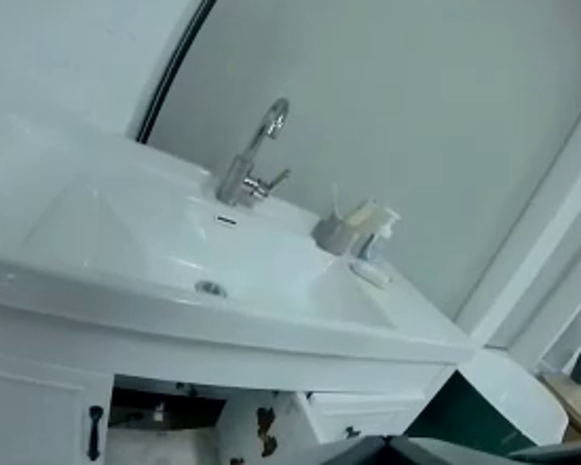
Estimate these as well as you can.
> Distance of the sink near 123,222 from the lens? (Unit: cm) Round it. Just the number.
60
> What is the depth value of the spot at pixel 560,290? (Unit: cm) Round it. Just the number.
171
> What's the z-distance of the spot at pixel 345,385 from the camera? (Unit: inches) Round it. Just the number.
20
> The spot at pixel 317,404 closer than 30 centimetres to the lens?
No.
